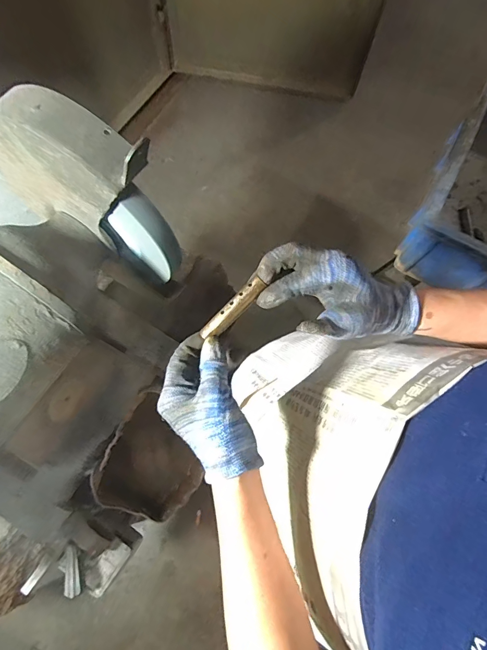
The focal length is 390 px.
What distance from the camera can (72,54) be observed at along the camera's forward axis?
1429mm

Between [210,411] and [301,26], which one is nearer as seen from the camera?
[210,411]

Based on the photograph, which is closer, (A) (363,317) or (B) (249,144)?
(A) (363,317)

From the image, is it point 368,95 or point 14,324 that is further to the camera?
point 368,95

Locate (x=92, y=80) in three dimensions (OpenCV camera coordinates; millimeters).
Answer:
(-594, -963, 1517)

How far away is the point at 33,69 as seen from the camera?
1.399 metres

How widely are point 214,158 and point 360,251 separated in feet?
2.380

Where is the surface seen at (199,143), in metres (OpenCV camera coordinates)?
(-0.184, -0.758, 1.610)

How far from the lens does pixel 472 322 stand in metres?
0.350

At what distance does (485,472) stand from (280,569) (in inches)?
7.23

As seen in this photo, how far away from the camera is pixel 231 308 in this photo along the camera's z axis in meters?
0.349

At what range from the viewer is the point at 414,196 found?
1674 mm

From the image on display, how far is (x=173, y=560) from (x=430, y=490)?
1257mm

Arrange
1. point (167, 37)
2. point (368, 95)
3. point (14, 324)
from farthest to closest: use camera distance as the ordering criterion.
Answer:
point (368, 95), point (167, 37), point (14, 324)

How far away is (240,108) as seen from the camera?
1.692 meters

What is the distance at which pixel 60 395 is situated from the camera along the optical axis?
495 mm

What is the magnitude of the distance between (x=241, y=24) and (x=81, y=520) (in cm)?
191.7

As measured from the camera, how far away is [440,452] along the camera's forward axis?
0.242 m

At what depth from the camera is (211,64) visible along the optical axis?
5.783ft

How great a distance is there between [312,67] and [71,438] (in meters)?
1.931

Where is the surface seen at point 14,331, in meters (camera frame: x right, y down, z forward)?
(-0.208, 0.006, 0.351)

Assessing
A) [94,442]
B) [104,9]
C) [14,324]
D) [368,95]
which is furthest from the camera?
[368,95]

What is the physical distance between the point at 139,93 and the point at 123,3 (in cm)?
29.4
